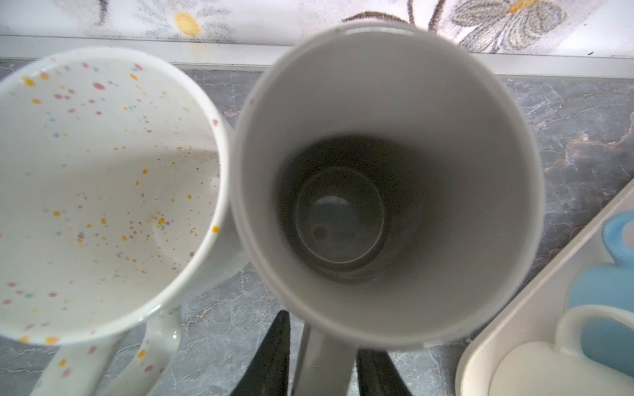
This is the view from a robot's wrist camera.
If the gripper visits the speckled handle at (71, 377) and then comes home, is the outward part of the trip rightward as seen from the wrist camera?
no

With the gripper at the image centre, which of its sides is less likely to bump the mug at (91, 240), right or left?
right

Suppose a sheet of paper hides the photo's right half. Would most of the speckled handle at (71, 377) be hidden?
no

